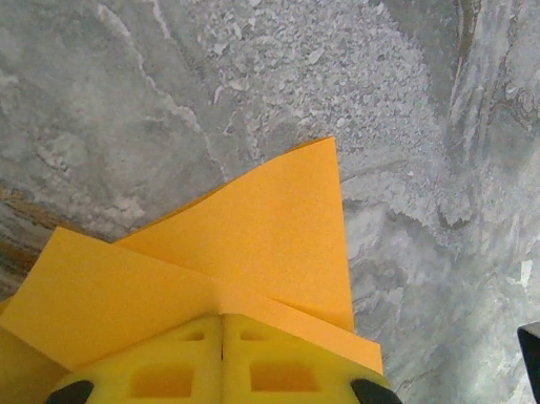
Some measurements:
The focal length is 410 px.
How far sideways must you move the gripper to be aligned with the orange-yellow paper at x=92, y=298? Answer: left: 0.9 inches
